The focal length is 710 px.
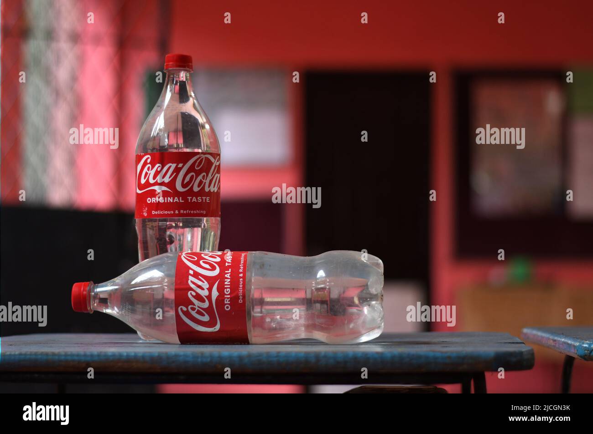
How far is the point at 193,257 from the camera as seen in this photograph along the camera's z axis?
80 centimetres

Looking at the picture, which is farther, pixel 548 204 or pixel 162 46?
pixel 548 204

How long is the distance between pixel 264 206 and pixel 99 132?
1.12 meters

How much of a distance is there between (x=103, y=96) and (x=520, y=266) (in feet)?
9.09

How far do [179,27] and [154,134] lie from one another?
3738mm

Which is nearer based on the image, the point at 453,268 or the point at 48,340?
the point at 48,340

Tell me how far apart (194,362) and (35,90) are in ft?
9.02

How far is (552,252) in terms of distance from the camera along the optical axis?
4.57 meters

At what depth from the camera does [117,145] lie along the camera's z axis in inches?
172

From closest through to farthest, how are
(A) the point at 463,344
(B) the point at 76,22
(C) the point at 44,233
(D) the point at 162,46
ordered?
(A) the point at 463,344 < (C) the point at 44,233 < (D) the point at 162,46 < (B) the point at 76,22

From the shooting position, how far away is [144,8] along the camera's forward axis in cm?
445

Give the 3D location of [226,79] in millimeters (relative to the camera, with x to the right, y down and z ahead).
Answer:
(-462, -905, 4621)

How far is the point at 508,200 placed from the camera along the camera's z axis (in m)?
4.65

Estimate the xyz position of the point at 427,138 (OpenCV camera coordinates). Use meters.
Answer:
(0.86, -0.52, 4.62)

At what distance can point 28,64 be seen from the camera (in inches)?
120

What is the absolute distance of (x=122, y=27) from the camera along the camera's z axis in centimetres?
445

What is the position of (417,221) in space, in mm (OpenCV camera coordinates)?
(783, 27, 4578)

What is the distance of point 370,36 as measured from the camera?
462 centimetres

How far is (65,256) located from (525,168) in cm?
351

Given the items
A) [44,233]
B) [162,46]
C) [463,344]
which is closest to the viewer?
[463,344]

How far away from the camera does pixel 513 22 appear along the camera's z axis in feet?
15.3

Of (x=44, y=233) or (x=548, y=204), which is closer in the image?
(x=44, y=233)

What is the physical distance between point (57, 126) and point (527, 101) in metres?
2.95
